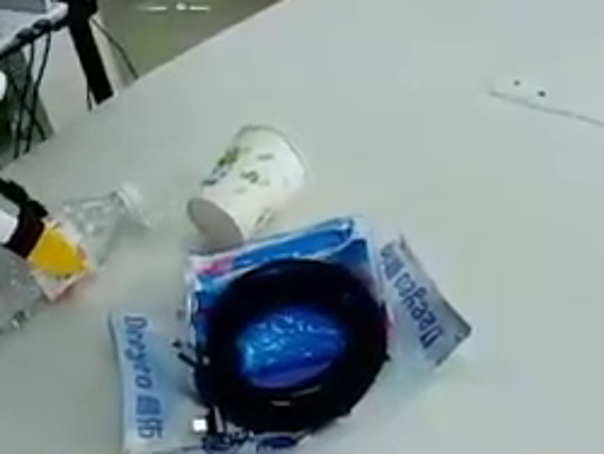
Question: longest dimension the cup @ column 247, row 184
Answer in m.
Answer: 0.093 m.

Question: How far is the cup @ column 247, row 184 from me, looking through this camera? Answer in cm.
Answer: 36.5 cm.

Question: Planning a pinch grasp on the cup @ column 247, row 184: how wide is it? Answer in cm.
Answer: 5.6 cm.

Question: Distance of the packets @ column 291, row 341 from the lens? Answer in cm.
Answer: 30.1 cm.

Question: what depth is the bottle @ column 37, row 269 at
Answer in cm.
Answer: 33.2 cm.

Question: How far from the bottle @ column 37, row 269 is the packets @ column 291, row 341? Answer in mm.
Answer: 194 mm.

